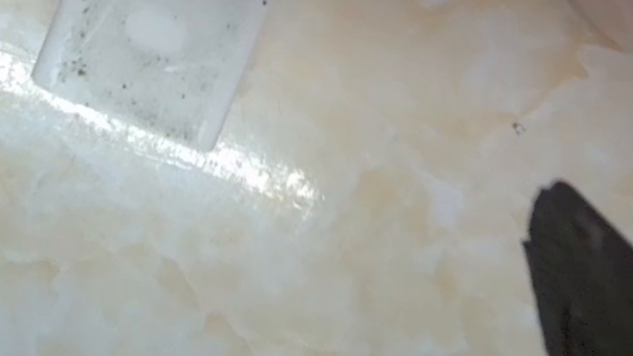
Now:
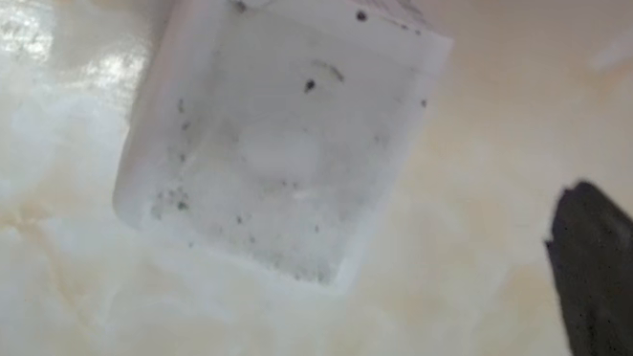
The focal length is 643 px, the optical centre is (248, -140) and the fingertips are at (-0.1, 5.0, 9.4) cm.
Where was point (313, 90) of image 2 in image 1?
out of view
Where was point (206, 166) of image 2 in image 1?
[100, 42]
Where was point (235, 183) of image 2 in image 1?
[122, 56]
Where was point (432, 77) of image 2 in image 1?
out of view
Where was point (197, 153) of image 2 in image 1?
[93, 32]
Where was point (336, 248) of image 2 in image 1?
[197, 112]
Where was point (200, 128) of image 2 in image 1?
[96, 13]
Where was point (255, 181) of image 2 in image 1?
[137, 56]
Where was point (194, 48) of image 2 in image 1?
out of view
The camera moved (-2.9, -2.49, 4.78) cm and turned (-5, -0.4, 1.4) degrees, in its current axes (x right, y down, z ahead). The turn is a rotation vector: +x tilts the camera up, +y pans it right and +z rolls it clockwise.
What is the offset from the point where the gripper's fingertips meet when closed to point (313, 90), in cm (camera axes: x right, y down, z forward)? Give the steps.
In image 1: out of view, so can't triangulate
Depth ≈ 12.5 cm
Right of the camera ≈ 1.2 cm
Down from the camera ≈ 4.2 cm
Offset = (right, down, depth) - fingertips = (1.2, 4.2, 12.5) - (-0.1, 5.0, 9.4) = (1.3, -0.8, 3.1) cm
Between the fingers? no
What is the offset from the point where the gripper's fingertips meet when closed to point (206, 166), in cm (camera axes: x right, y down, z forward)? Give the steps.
In image 1: (100, 42)
Lens distortion: small
Corrected for the turn = (100, 42) rotated by (5, 0.4, -1.4) degrees = (111, -14)
Disparity in y = -14 - 166 = -180 px
Pixels from centre = -14 - (-140) = 126 px
Depth = (focal length * move down - pixels from centre * move ahead) / disparity = (643 * (-2.49) - 126 * 4.78) / (-180) = (-1601.07 - 602.28) / (-180) = -2203.35 / (-180) = 12.2 cm
Right of the camera ≈ -0.8 cm
Down from the camera ≈ 5.4 cm
Offset = (right, down, depth) - fingertips = (-0.8, 5.4, 12.2) - (-0.1, 5.0, 9.4) = (-0.7, 0.4, 2.8) cm
Between the fingers? no
